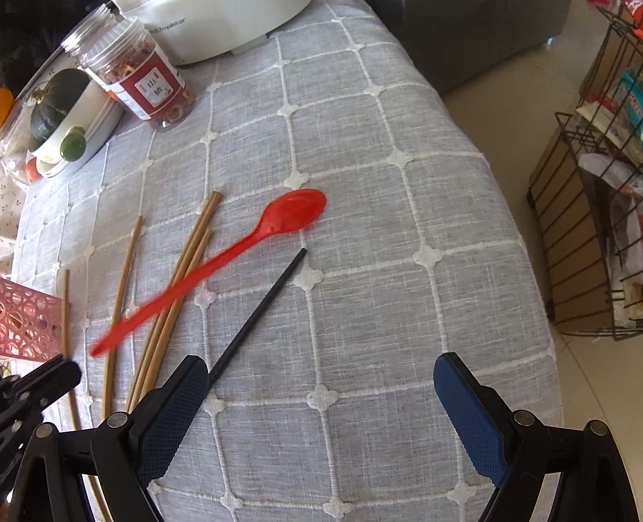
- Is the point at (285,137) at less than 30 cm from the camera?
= Yes.
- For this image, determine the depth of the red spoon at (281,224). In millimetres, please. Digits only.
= 180
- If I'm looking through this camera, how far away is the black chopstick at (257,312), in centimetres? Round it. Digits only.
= 17
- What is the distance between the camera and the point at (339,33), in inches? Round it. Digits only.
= 9
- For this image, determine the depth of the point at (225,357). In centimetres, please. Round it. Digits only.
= 17
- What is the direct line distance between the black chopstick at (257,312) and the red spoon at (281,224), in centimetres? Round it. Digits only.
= 6
